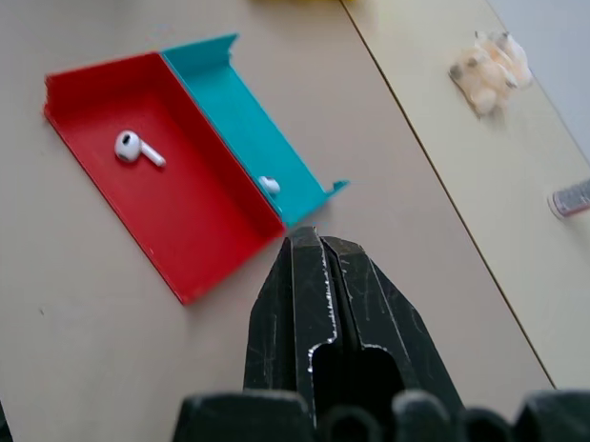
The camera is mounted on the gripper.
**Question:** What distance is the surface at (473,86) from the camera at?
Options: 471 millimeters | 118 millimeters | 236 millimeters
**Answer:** 471 millimeters

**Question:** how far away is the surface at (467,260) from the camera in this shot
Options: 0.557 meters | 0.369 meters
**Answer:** 0.369 meters

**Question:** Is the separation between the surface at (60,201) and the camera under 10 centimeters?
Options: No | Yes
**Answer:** No

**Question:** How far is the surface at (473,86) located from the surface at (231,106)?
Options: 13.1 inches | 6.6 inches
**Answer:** 13.1 inches

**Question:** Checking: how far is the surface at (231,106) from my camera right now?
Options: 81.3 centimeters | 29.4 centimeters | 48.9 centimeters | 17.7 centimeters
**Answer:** 29.4 centimeters

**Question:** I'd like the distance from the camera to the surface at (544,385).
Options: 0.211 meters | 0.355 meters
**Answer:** 0.355 meters

